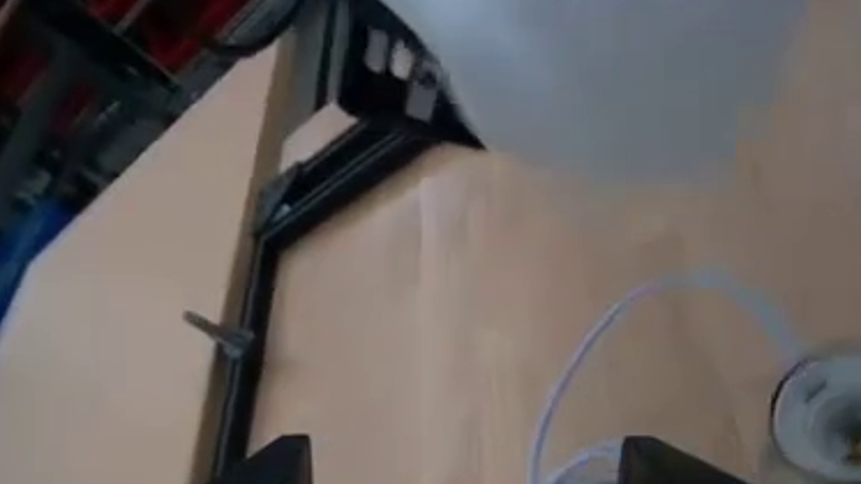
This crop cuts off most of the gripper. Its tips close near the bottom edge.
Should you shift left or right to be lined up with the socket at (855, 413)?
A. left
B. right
B
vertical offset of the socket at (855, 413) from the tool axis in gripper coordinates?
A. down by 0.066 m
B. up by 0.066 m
A
